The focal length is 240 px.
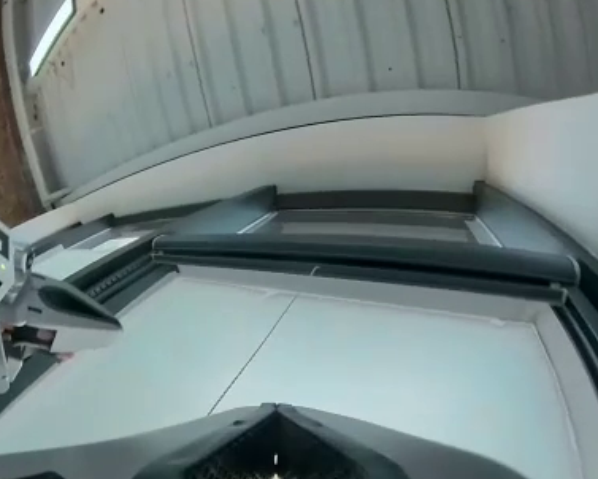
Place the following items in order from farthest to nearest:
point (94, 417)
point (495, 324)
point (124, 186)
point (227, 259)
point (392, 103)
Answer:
point (124, 186)
point (392, 103)
point (227, 259)
point (495, 324)
point (94, 417)

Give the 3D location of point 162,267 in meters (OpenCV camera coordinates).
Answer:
(-0.331, 0.059, 0.526)

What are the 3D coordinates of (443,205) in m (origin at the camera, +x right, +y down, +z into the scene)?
(0.570, -0.150, 0.902)

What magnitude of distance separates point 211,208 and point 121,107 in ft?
6.068

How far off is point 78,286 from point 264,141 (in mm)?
968

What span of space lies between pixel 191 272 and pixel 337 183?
0.767 m

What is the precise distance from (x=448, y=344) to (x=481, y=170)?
0.850 meters

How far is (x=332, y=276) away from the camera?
356mm

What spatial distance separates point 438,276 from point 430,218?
27.04 inches

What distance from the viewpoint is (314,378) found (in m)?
0.256

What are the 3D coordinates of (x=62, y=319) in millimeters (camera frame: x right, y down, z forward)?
(-206, 61, 144)

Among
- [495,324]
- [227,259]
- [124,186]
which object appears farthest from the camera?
[124,186]

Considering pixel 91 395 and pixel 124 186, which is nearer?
pixel 91 395

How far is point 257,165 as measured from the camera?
3.841 feet

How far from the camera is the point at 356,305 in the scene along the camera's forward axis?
14.92 inches

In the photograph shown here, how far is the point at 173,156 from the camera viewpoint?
1423 millimetres

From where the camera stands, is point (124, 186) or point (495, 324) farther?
point (124, 186)

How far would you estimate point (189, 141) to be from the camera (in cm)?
136.5

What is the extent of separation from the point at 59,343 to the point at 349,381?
303 millimetres

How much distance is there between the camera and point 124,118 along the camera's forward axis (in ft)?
5.618

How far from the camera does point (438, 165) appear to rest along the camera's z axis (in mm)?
885

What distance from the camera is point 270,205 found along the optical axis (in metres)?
1.123

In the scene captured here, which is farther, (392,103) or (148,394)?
(392,103)
